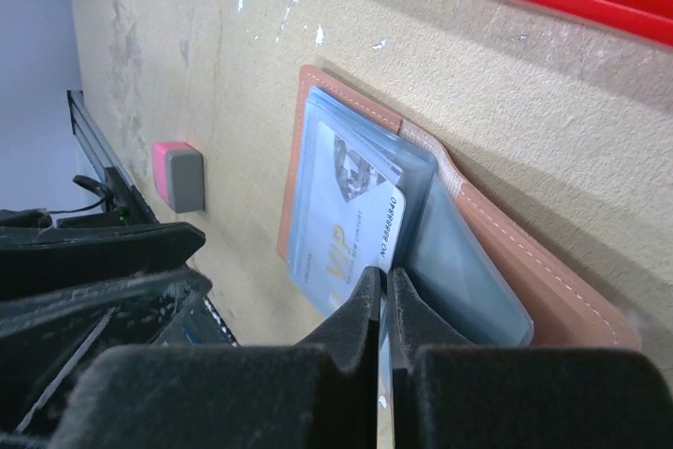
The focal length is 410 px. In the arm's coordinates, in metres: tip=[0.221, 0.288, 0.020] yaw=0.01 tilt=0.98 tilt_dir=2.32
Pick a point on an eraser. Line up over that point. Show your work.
Eraser: pixel (178, 178)
Where the gripper would land: (409, 264)
Gap right in the image ≈ -0.198 m
Gap up in the image ≈ 0.021 m
Image right, in the arm's axes = (cos(yaw), sin(yaw)) = (cos(0.01), sin(0.01)) = (1.000, 0.010)
Image up, in the arm's axes = (-sin(yaw), cos(yaw)) = (-0.010, 1.000)
Move = gap right * image right + gap up * image up = -0.198 * (1.000, 0.010) + 0.021 * (-0.010, 1.000) = (-0.198, 0.019) m
Goal = tip + move = (0.221, 0.288) + (-0.198, 0.019) = (0.023, 0.307) m
Length of the move = sqrt((-0.198)^2 + 0.019^2) = 0.199 m
Already lined up (within 0.02 m)? 0.199 >= 0.02, so no
